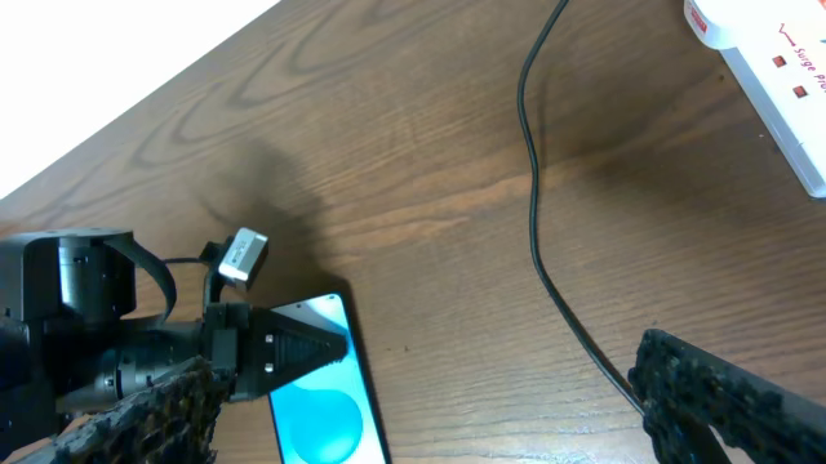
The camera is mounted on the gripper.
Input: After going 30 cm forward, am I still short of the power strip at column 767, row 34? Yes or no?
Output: No
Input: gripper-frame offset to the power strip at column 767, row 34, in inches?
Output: right 8.3, up 2.9, forward 8.0
